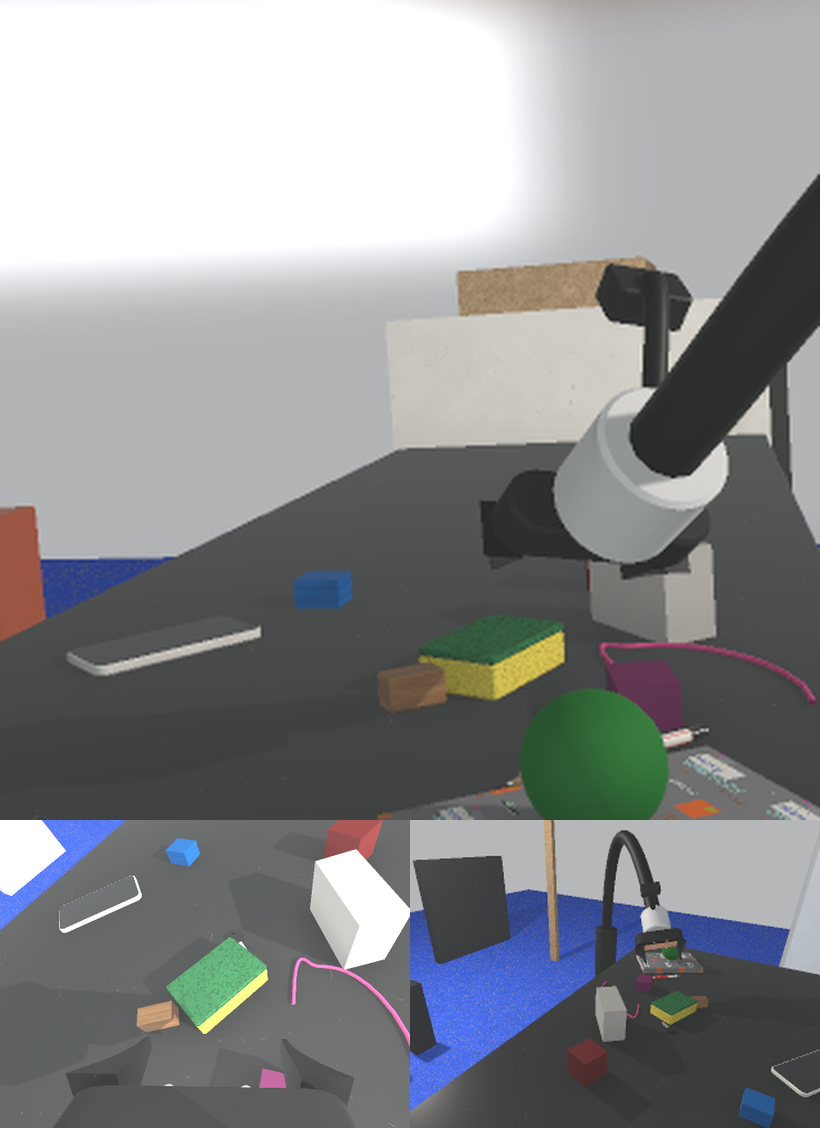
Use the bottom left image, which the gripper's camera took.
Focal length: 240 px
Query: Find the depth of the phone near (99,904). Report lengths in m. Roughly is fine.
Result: The depth is 0.44 m.
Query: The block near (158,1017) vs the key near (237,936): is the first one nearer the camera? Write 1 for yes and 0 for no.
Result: 1
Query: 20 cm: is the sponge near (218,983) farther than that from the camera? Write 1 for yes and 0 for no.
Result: 1
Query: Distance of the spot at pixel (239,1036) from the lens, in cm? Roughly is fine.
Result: The spot at pixel (239,1036) sits about 25 cm away.
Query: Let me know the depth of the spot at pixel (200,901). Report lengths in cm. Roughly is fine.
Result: I'd estimate 38 cm.
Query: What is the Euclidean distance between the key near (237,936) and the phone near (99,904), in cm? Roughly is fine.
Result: Just about 26 cm.
